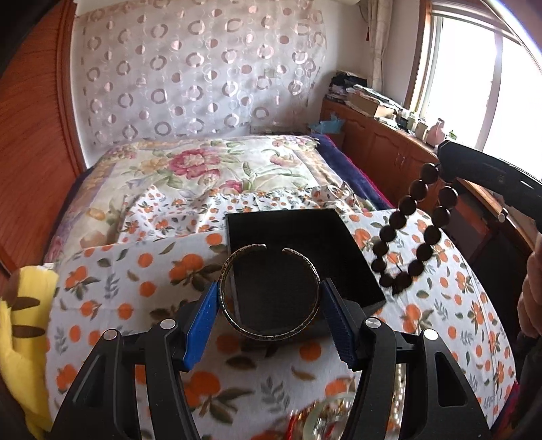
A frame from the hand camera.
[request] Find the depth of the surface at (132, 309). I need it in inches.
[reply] 6.9 in
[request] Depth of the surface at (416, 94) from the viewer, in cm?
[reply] 122.1 cm
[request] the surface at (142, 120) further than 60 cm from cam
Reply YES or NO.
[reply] YES
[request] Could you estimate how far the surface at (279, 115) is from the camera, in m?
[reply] 1.832 m
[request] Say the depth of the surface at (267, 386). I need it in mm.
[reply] 145 mm
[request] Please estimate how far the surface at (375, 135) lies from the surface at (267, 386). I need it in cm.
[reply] 173.2 cm
